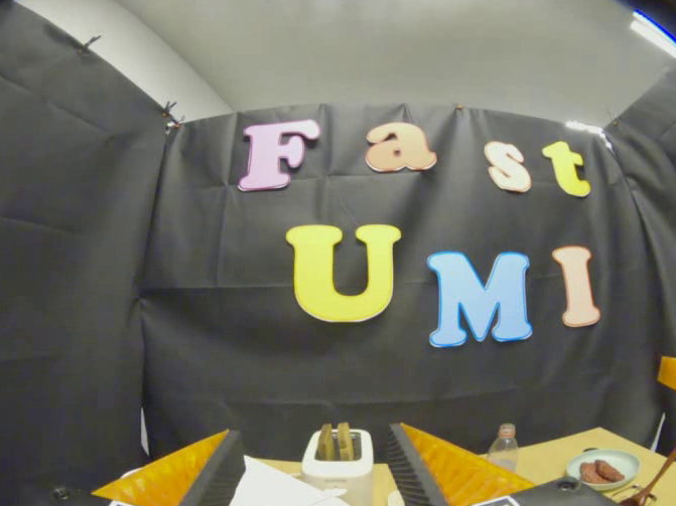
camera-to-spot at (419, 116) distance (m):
1.186
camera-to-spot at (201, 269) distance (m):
0.984
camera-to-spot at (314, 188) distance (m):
1.073
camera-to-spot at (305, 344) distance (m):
0.894
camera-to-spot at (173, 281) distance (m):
0.973
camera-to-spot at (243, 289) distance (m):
0.954
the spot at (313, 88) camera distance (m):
2.728
